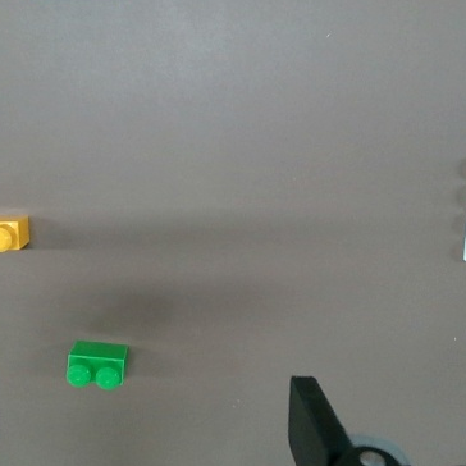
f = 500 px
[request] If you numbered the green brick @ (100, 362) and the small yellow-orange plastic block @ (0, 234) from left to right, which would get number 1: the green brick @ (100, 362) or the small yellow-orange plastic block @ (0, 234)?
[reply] the small yellow-orange plastic block
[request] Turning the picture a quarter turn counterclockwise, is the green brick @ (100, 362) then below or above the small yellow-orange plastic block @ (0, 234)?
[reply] above
